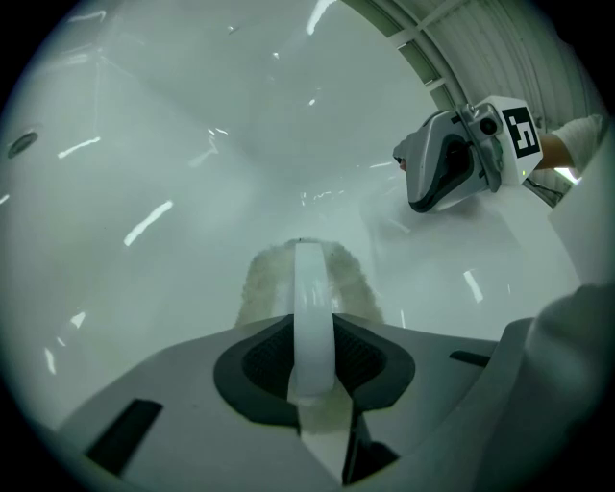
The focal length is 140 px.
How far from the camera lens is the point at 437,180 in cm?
9.6

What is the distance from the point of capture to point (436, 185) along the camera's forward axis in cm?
9.6

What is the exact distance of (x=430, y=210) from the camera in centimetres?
11.1

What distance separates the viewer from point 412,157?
0.392 ft
